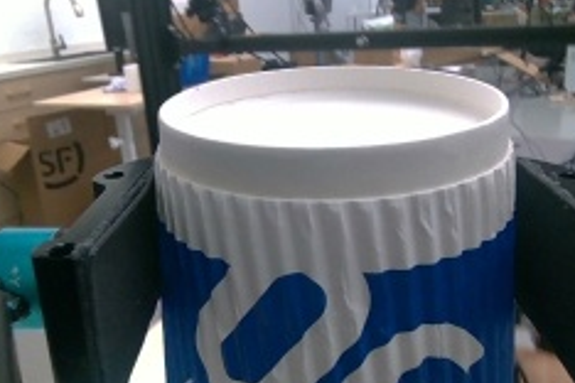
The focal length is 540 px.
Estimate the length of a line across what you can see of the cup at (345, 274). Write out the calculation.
Physical size ≈ 5.5 cm
Endpoints: (163, 274), (512, 274)
Size in the image = 512 - 163 = 349 px
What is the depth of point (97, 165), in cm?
270.3
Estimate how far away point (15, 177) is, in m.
2.628
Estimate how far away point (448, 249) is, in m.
0.073
